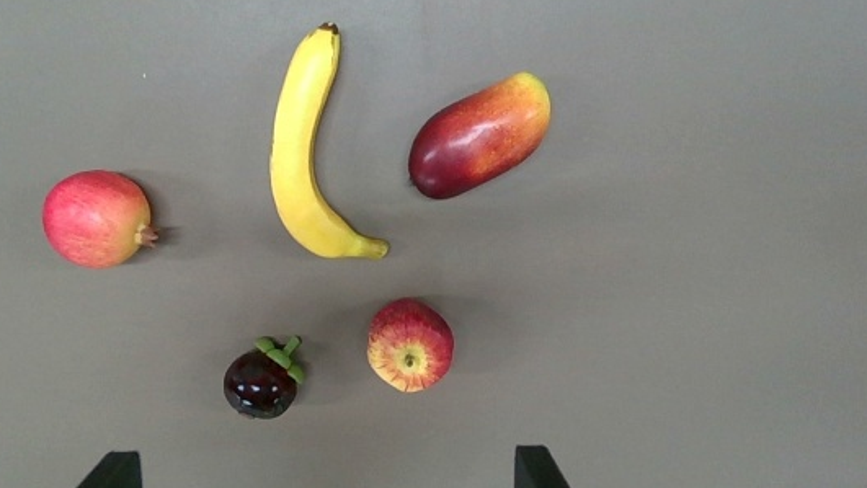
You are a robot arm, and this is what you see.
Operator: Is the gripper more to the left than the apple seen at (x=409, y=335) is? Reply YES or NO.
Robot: YES
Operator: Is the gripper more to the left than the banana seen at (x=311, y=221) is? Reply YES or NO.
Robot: NO
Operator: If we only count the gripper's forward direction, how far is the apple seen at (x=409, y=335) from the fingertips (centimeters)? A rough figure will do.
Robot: 34 centimeters
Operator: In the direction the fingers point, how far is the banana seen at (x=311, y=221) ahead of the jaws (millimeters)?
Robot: 343 millimeters
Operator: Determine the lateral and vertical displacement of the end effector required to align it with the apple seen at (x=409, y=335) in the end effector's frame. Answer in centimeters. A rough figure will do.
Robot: 4 centimeters to the right / 6 centimeters down
